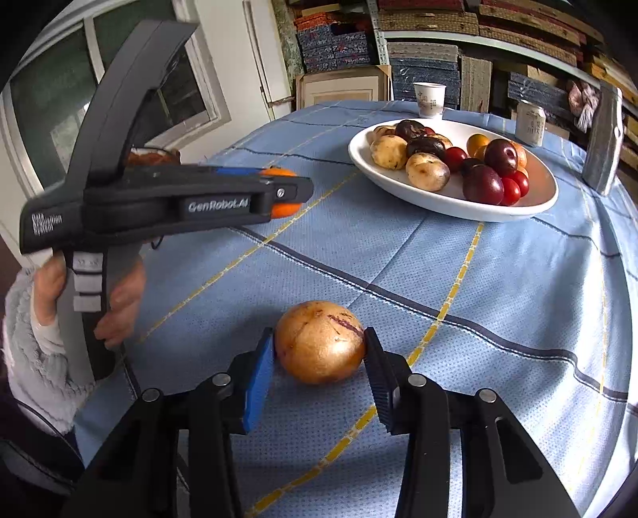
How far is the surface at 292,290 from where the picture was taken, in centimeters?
It's about 17.8 centimeters away.
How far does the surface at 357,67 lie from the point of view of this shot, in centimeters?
102.3 centimeters, roughly.
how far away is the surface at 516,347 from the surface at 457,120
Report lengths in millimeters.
roughly 523 millimeters
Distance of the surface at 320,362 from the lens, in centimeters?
Around 10.3 centimeters.
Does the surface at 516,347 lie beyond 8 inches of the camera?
no
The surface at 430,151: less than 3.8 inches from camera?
no
